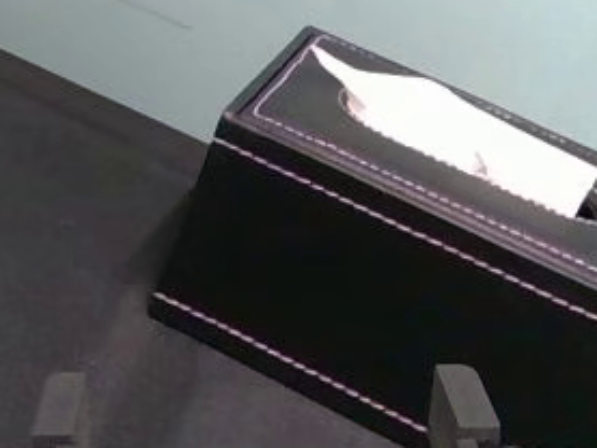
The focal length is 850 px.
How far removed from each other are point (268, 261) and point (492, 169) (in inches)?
3.65

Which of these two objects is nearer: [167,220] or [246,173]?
[246,173]

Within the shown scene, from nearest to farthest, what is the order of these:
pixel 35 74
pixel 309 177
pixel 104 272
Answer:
pixel 309 177 < pixel 104 272 < pixel 35 74

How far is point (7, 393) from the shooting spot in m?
0.28

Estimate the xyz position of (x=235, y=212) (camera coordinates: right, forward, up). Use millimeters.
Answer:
(-23, 311, 5)

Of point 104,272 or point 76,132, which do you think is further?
point 76,132

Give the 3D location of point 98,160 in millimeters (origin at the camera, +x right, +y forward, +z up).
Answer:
(-101, 417, 32)

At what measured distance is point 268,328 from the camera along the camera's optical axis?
0.33 metres

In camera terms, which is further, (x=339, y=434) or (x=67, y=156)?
(x=67, y=156)

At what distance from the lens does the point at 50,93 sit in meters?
0.45

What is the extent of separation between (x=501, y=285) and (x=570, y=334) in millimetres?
28

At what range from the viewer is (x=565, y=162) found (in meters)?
0.33

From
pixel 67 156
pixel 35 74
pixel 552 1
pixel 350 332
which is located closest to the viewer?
pixel 350 332

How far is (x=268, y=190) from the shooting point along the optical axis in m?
0.30

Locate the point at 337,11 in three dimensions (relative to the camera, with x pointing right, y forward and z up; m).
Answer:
(0.031, 0.684, 0.173)

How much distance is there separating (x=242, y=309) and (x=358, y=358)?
1.85 inches

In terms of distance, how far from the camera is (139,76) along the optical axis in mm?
752

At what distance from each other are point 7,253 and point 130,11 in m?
0.44

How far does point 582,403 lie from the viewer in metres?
0.31

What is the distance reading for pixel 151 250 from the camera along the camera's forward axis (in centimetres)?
37.6

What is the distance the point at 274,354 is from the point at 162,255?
0.07 metres

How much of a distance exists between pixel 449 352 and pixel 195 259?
98 millimetres

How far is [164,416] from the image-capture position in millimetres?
304
